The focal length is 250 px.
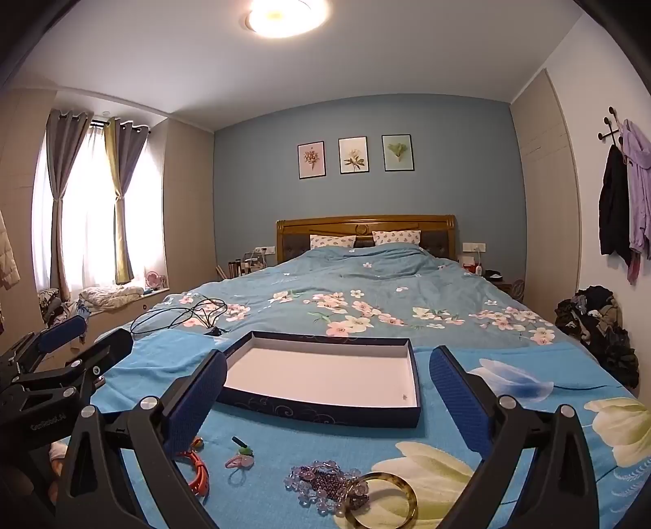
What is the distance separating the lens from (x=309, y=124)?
7.675ft

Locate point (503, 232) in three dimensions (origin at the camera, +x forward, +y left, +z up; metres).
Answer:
(2.017, -1.769, 0.496)

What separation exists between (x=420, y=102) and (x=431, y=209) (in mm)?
1193

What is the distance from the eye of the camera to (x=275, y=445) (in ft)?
0.726

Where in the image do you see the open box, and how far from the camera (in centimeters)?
(325, 411), 25.2 centimeters

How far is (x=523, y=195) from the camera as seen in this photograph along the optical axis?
1863 millimetres

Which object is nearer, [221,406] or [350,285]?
[221,406]

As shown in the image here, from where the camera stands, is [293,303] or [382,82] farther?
[382,82]

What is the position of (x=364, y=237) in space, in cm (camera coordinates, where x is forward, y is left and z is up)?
(230.1, -35.0, 41.7)

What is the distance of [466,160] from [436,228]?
0.808m

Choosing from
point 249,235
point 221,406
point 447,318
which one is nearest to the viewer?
point 221,406

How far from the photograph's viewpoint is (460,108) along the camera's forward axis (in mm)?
1865

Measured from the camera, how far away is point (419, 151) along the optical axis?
2.103 metres

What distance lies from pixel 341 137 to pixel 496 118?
174.0 cm

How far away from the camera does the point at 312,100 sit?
2211mm

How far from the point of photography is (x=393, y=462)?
19.1cm

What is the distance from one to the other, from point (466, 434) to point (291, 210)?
2679 mm

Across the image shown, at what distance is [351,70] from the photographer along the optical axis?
64.91 inches

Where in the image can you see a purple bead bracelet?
(321, 484)

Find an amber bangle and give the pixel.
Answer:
[385, 503]
